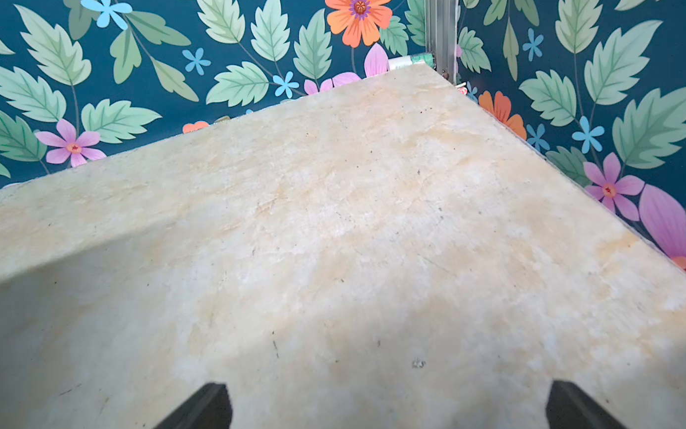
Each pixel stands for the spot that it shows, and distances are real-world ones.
distance from point <106, 192> to point <547, 321>? Answer in a sentence.
Answer:
Going straight from point <106, 192> to point <547, 321> covers 41.0 cm.
Point <547, 321> or point <106, 192>, farther from camera? Answer in a sentence.
Answer:
Seen from the camera, of point <547, 321> and point <106, 192> the further one is point <106, 192>.
What depth would a depth sensor at the camera report for point <451, 288>? Answer in a sentence.
Answer:
Point <451, 288> appears at a camera distance of 21.1 cm.
How far away does point <646, 229> sit from the point where this was shot? Answer in a sentence.
Answer:
The picture puts point <646, 229> at a depth of 26.0 cm.
Which is further off, point <238, 411> or point <5, 246>? Answer in a sentence.
Answer:
In this photo, of point <238, 411> and point <5, 246>, the more distant one is point <5, 246>.
